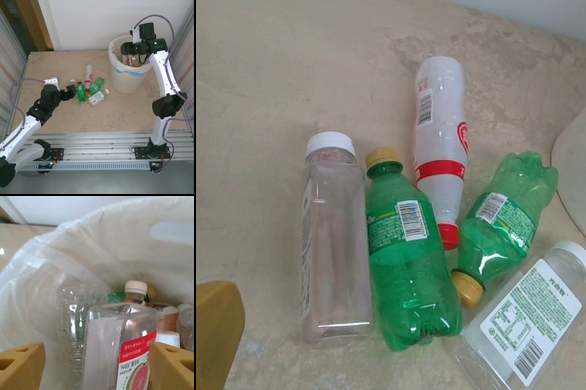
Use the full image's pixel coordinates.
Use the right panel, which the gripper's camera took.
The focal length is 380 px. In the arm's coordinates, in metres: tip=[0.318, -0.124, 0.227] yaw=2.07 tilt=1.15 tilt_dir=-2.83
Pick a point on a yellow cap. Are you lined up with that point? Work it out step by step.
Yellow cap: at (468, 289)
Going straight down, the gripper lands at: (302, 387)
Error right in the picture ≈ 0.112 m
Error up in the picture ≈ 0.069 m
Picture right, in the arm's axes = (cos(yaw), sin(yaw)) = (cos(2.07), sin(2.07)) = (-0.479, 0.878)
Picture up, in the arm's axes = (-sin(yaw), cos(yaw)) = (-0.878, -0.479)
Move = error right × picture right + error up × picture up = 0.112 × (-0.479, 0.878) + 0.069 × (-0.878, -0.479) = (-0.114, 0.065) m
Target = tip + move = (0.318, -0.124) + (-0.114, 0.065) = (0.204, -0.059) m
Length of the move = √((-0.114)² + 0.065²) = 0.131 m
Lined up (within 0.02 m)? 0.131 ≥ 0.02, so no
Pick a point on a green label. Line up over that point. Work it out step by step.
Green label: at (530, 313)
Going straight down, the gripper lands at: (302, 387)
Error right in the picture ≈ 0.161 m
Error up in the picture ≈ 0.053 m
Picture right, in the arm's axes = (cos(yaw), sin(yaw)) = (cos(2.07), sin(2.07)) = (-0.479, 0.878)
Picture up, in the arm's axes = (-sin(yaw), cos(yaw)) = (-0.878, -0.479)
Move = error right × picture right + error up × picture up = 0.161 × (-0.479, 0.878) + 0.053 × (-0.878, -0.479) = (-0.124, 0.116) m
Target = tip + move = (0.318, -0.124) + (-0.124, 0.116) = (0.194, -0.008) m
Length of the move = √((-0.124)² + 0.116²) = 0.170 m
Lined up already (within 0.02 m)? 0.170 ≥ 0.02, so no
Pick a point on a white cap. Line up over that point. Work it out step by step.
White cap: at (330, 142)
Going straight down, the gripper lands at: (302, 387)
Error right in the picture ≈ -0.017 m, after correcting for the viewing angle (in raw pixels, the point is right of the landing spot)
Error up in the picture ≈ 0.164 m
Picture right, in the arm's axes = (cos(yaw), sin(yaw)) = (cos(2.07), sin(2.07)) = (-0.479, 0.878)
Picture up, in the arm's axes = (-sin(yaw), cos(yaw)) = (-0.878, -0.479)
Move = error right × picture right + error up × picture up = -0.017 × (-0.479, 0.878) + 0.164 × (-0.878, -0.479) = (-0.136, -0.093) m
Target = tip + move = (0.318, -0.124) + (-0.136, -0.093) = (0.182, -0.217) m
Length of the move = √((-0.136)² + (-0.093)²) = 0.165 m
Lined up already (within 0.02 m)? 0.165 ≥ 0.02, so no
